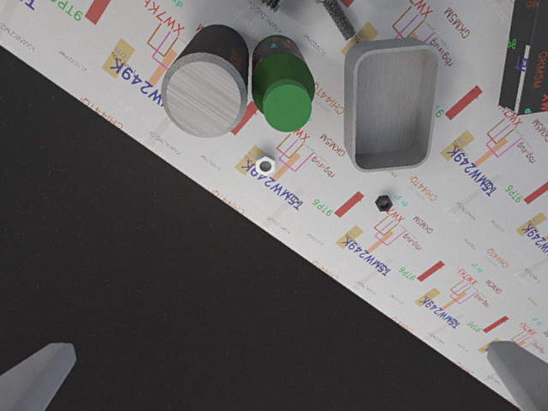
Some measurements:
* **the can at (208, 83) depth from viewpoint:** 24 centimetres
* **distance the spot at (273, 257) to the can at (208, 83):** 119 centimetres
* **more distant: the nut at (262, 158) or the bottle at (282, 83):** The nut
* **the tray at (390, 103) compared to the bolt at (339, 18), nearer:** The bolt
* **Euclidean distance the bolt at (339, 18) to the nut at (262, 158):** 15 centimetres
